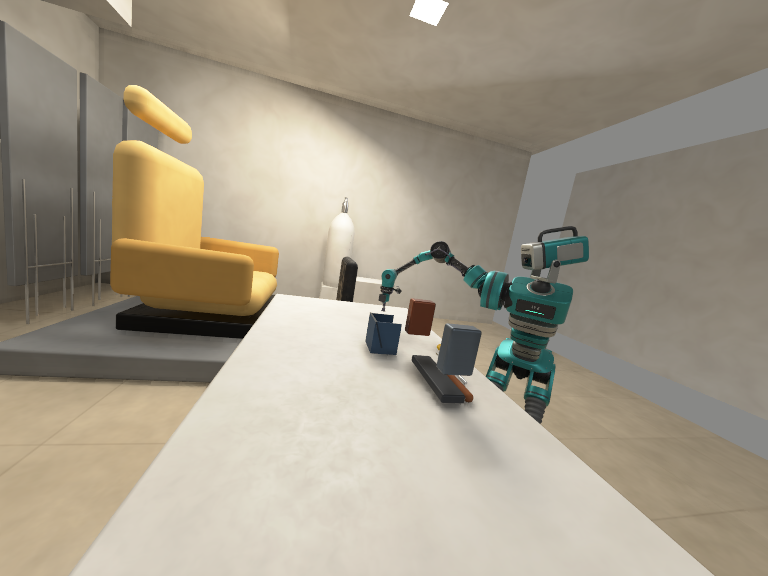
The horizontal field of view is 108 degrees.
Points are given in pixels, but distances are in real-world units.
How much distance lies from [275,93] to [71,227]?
9.598 feet

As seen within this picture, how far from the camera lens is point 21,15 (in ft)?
8.524

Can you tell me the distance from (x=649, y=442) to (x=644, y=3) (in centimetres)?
331.9

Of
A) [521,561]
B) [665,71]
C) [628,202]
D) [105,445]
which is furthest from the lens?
[628,202]

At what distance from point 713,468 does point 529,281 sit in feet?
7.662

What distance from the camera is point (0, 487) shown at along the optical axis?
1.099 m

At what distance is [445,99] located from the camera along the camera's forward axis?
374.3cm

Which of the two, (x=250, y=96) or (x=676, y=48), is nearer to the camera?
(x=676, y=48)

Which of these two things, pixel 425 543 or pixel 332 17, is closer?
pixel 425 543

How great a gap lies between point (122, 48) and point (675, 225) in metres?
7.814

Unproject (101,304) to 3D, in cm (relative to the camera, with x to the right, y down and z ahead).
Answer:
(-319.5, 18.7, 314.3)

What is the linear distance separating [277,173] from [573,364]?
16.501 feet

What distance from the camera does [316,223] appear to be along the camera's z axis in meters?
4.405

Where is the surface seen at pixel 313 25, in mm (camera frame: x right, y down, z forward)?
(-711, -2649, 2804)

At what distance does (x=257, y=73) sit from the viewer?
386.5cm

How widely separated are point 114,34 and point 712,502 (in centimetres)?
716.7

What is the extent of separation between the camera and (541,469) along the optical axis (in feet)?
1.878

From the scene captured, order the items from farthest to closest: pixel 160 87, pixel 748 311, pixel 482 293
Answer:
1. pixel 160 87
2. pixel 748 311
3. pixel 482 293

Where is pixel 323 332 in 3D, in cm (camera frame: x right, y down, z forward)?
(-25.2, 18.5, 115.8)

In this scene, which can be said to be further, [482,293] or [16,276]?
[16,276]

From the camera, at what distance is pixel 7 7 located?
8.150ft

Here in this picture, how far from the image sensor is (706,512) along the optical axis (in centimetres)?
157.5

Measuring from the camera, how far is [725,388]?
10.953 ft
